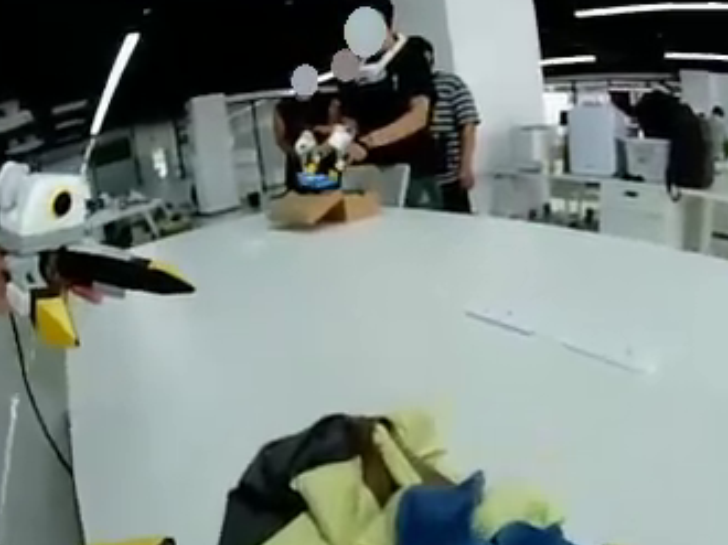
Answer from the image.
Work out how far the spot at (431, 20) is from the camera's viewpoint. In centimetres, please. 296.4
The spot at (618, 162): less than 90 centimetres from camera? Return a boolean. False
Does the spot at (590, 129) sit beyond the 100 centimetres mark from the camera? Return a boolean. True
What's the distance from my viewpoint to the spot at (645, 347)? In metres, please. 0.515
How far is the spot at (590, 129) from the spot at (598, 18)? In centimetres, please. 365.8
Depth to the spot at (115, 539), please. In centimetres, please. 30.9
